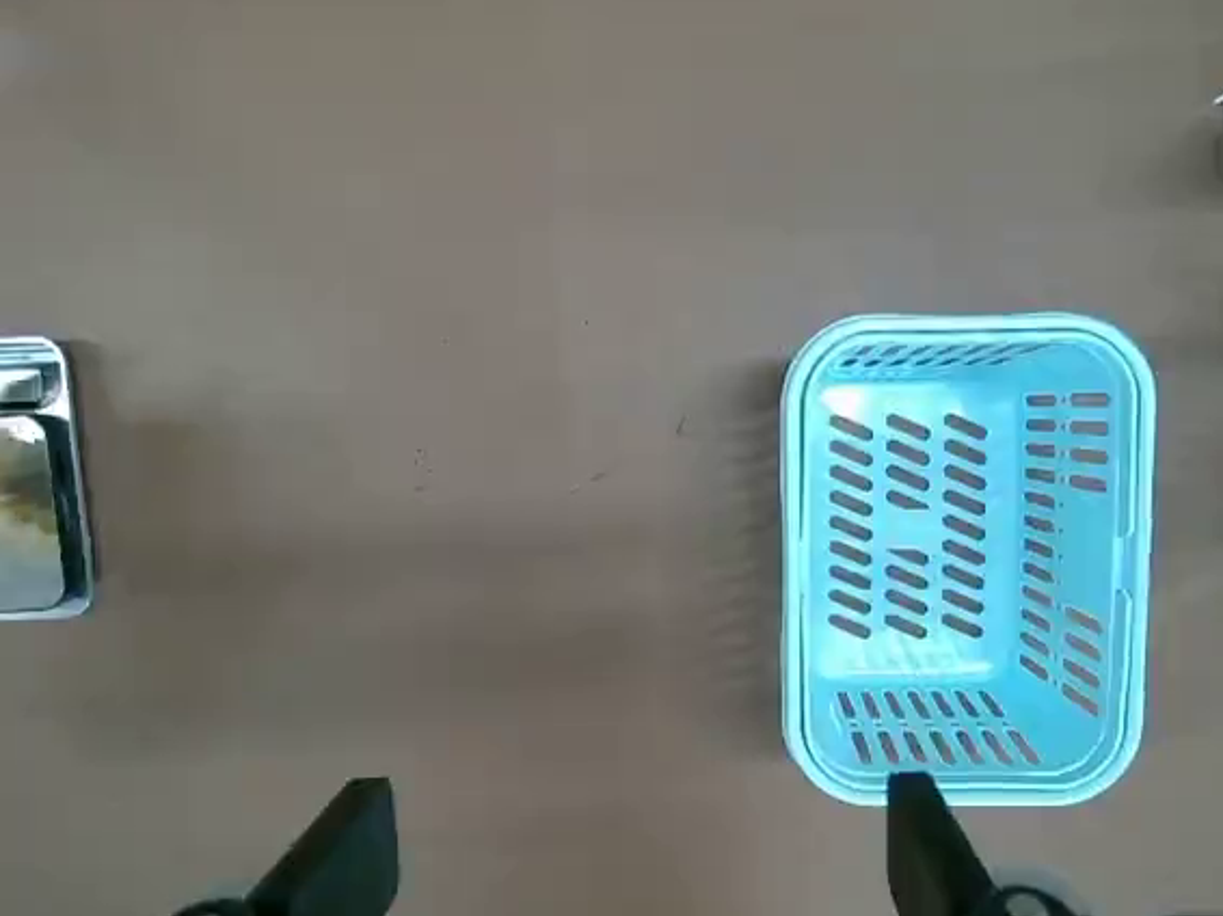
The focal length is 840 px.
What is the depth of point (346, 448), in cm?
61.4
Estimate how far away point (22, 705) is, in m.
0.640
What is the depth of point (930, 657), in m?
0.619
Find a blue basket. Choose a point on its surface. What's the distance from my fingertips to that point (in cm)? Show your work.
Where the fingertips would meet: pixel (648, 780), depth ≈ 15.6 cm
Blue basket: pixel (966, 456), depth ≈ 60.2 cm
Forward = object depth - fingertip depth = 60.2 - 15.6 = 44.6 cm
Right of the fingertips ≈ 20.5 cm
Down from the fingertips ≈ -7.7 cm
Distance = √(forward² + right² + down²) = √(44.6² + 20.5² + (-7.7)²) = 49.7 cm
